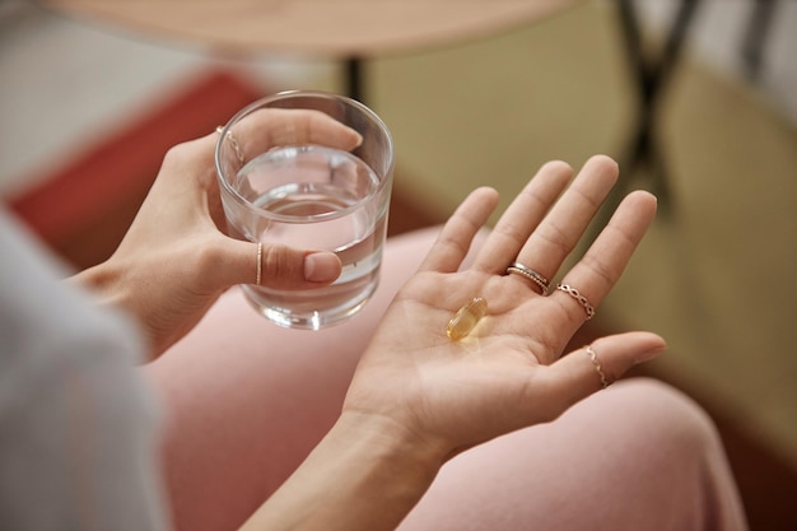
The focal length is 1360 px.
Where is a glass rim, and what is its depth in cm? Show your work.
Location: (302, 217)
Edge pixels: (214, 158), (395, 155)
Span in the image = sqrt((395 - 214)^2 + (158 - 155)^2) = 181 px
Physical span: about 7.7 cm
Distance = focal length * physical span / span in the image = 1360 * 7.7 / 181 = 57.9 cm
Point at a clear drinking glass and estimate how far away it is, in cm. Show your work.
Location: (310, 200)
Edge pixels: (289, 93), (332, 322)
Span in the image = sqrt((332 - 289)^2 + (322 - 93)^2) = 233 px
Physical span: about 10.7 cm
Distance = focal length * physical span / span in the image = 1360 * 10.7 / 233 = 62.5 cm
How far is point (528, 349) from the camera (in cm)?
56.7
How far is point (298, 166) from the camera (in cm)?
63.7
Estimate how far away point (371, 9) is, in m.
0.824
